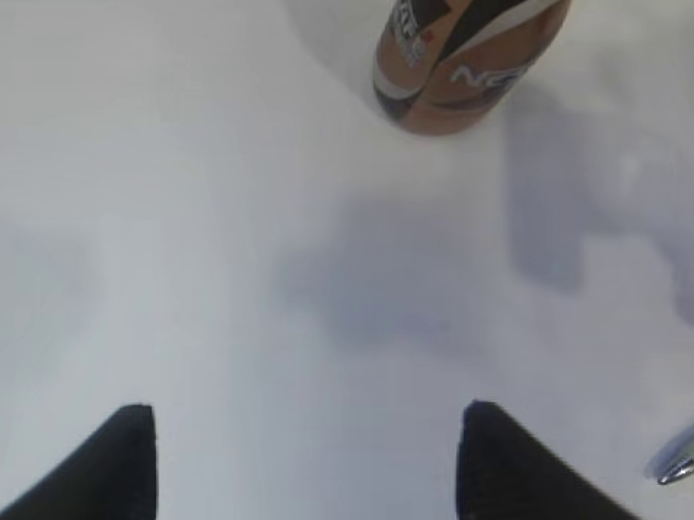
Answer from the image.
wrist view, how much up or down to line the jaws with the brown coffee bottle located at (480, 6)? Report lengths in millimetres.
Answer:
The brown coffee bottle located at (480, 6) is 68 millimetres up.
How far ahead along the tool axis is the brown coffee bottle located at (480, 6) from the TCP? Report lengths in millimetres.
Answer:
The brown coffee bottle located at (480, 6) is 149 millimetres ahead.
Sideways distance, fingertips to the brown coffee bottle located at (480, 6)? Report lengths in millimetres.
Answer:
About 57 millimetres to the right.
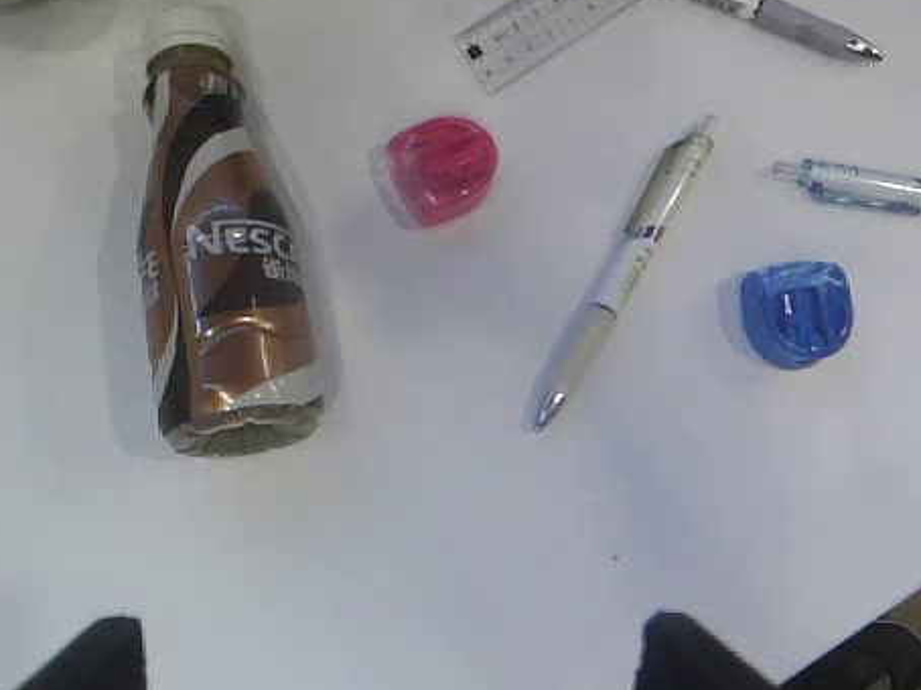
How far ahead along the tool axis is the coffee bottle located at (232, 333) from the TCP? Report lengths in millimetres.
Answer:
The coffee bottle located at (232, 333) is 217 millimetres ahead.
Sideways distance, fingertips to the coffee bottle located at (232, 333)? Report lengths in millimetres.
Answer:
About 51 millimetres to the left.
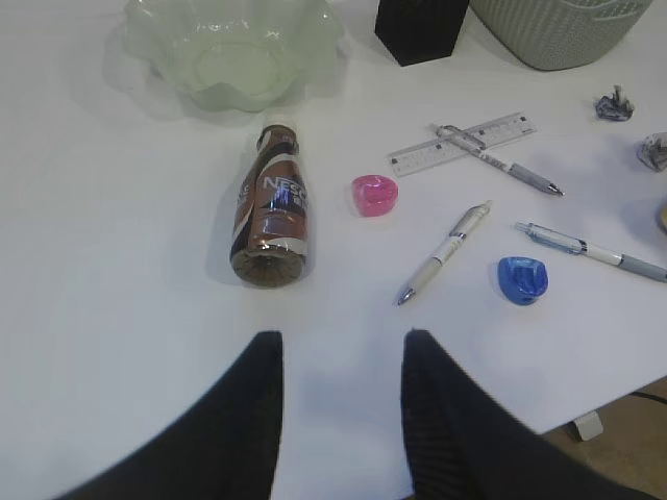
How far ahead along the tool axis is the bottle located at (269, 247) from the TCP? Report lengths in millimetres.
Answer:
The bottle located at (269, 247) is 241 millimetres ahead.
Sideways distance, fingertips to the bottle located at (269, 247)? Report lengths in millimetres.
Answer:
About 51 millimetres to the left.
